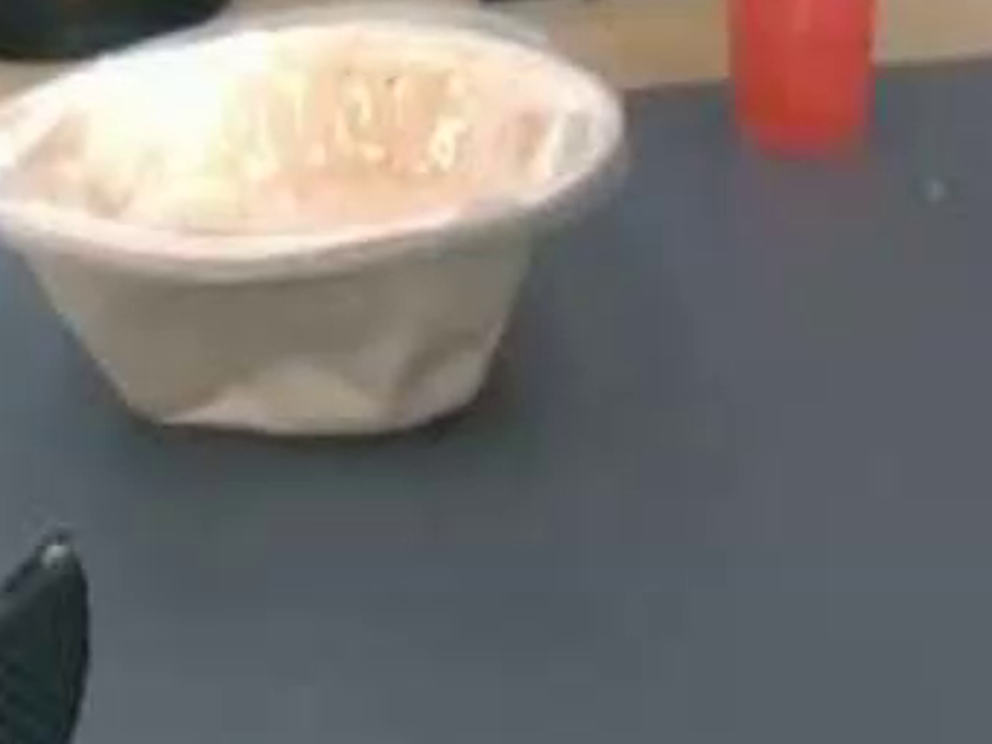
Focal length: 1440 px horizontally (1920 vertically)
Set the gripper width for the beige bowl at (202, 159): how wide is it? around 0.155 meters
